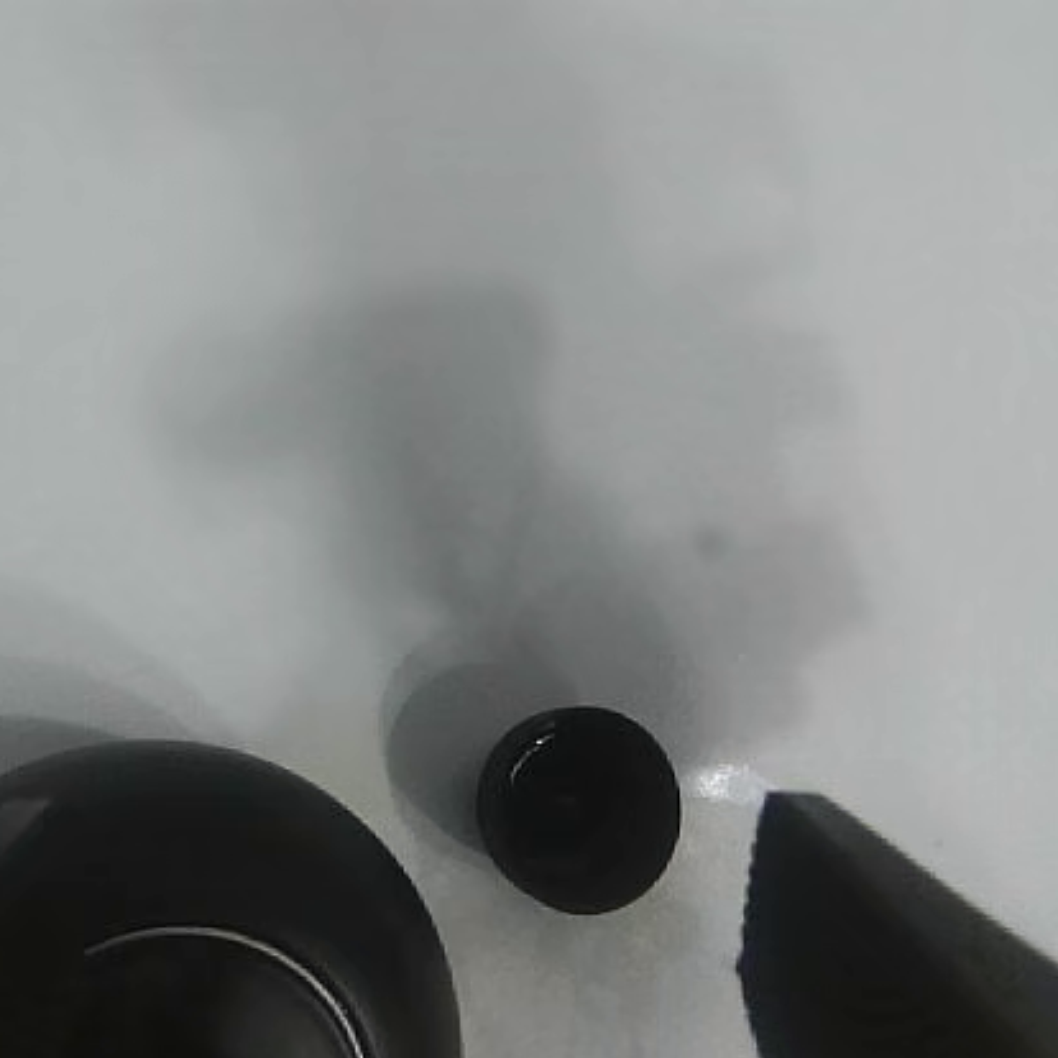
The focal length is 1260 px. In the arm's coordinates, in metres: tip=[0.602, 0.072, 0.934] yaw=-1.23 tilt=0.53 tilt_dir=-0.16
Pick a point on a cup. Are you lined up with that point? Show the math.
Cup: pixel (581, 808)
Where the gripper would land: (187, 769)
Offset right in the image ≈ 0.115 m
Offset up in the image ≈ -0.014 m
Image right, in the arm's axes = (cos(yaw), sin(yaw)) = (cos(-1.23), sin(-1.23)) = (0.334, -0.942)
Image up, in the arm's axes = (-sin(yaw), cos(yaw)) = (0.942, 0.334)
Move = offset right * image right + offset up * image up = 0.115 * (0.334, -0.942) + (-0.014) * (0.942, 0.334) = (0.025, -0.113) m
Target = tip + move = (0.602, 0.072) + (0.025, -0.113) = (0.627, -0.041) m
Length of the move = sqrt(0.025^2 + (-0.113)^2) = 0.116 m
Lined up (within 0.02 m)? 0.116 >= 0.02, so no
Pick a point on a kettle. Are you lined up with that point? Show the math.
Kettle: pixel (180, 972)
Where the gripper would land: (187, 769)
Offset right in the image ≈ -0.004 m
Offset up in the image ≈ -0.037 m
Image right, in the arm's axes = (cos(yaw), sin(yaw)) = (cos(-1.23), sin(-1.23)) = (0.334, -0.942)
Image up, in the arm's axes = (-sin(yaw), cos(yaw)) = (0.942, 0.334)
Move = offset right * image right + offset up * image up = -0.004 * (0.334, -0.942) + (-0.037) * (0.942, 0.334) = (-0.036, -0.009) m
Target = tip + move = (0.602, 0.072) + (-0.036, -0.009) = (0.566, 0.063) m
Length of the move = sqrt((-0.036)^2 + (-0.009)^2) = 0.037 m
Lined up (within 0.02 m)? 0.037 >= 0.02, so no
